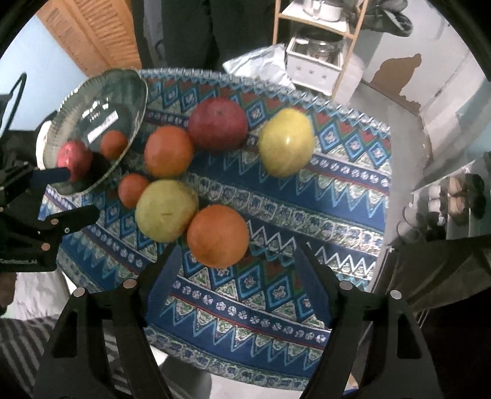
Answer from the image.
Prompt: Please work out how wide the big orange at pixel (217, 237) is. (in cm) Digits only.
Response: 6.0

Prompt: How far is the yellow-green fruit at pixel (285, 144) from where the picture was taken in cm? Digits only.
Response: 18.3

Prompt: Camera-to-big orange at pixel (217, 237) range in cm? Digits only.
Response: 17.1

